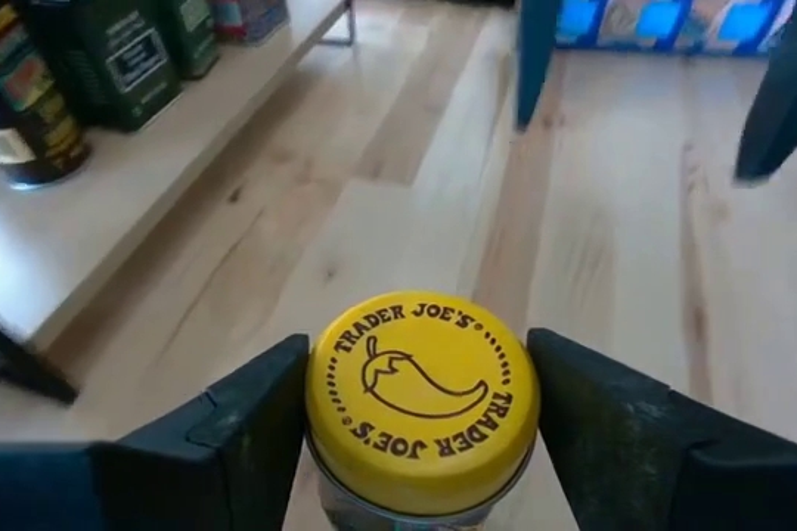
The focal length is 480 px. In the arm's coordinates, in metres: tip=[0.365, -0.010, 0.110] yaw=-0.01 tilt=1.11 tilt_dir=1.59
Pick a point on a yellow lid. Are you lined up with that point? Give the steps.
Yellow lid: pixel (422, 387)
Going straight down, the gripper lands at: (414, 353)
Gap right in the picture: about 0.001 m
Gap up in the picture: about -0.017 m
Picture right, in the arm's axes = (cos(yaw), sin(yaw)) = (cos(-0.01), sin(-0.01)) = (1.000, -0.010)
Picture up, in the arm's axes = (-sin(yaw), cos(yaw)) = (0.010, 1.000)
Move = gap right * picture right + gap up * picture up = 0.001 * (1.000, -0.010) + (-0.017) * (0.010, 1.000) = (0.001, -0.017) m
Goal = tip + move = (0.365, -0.010) + (0.001, -0.017) = (0.366, -0.027) m
Length of the move = sqrt(0.001^2 + (-0.017)^2) = 0.017 m
Lined up (within 0.02 m)? 0.017 < 0.02, so yes
